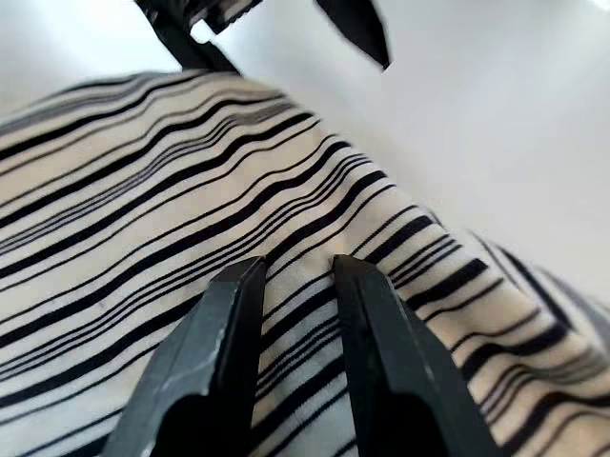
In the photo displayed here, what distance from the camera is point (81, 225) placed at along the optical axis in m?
0.111

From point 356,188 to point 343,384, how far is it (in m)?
0.074

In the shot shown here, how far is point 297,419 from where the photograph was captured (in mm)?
83

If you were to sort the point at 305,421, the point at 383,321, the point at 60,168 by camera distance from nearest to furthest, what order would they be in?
the point at 383,321, the point at 305,421, the point at 60,168

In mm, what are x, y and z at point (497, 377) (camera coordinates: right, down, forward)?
(56, 38, 84)

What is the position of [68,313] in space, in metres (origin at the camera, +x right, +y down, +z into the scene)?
(-0.079, 0.023, 0.096)

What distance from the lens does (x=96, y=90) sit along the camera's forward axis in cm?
13.9

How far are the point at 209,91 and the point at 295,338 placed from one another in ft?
0.405

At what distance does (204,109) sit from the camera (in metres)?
0.137

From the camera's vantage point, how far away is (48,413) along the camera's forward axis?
0.269 feet

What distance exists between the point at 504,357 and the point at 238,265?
0.277ft

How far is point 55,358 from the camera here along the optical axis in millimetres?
90

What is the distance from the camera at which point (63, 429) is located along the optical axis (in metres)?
0.080

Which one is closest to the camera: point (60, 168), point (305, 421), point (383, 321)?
point (383, 321)

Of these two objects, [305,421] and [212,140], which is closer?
[305,421]

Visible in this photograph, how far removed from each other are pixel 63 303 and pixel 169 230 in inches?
1.62

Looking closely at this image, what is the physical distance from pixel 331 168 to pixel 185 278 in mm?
74

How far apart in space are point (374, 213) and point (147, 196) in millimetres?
92

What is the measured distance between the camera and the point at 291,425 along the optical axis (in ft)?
0.271

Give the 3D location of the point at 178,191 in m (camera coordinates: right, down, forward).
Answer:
(-0.052, -0.022, 0.120)

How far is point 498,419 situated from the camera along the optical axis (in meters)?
0.079

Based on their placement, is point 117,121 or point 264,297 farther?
point 117,121

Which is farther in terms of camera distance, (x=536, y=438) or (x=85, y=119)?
(x=85, y=119)
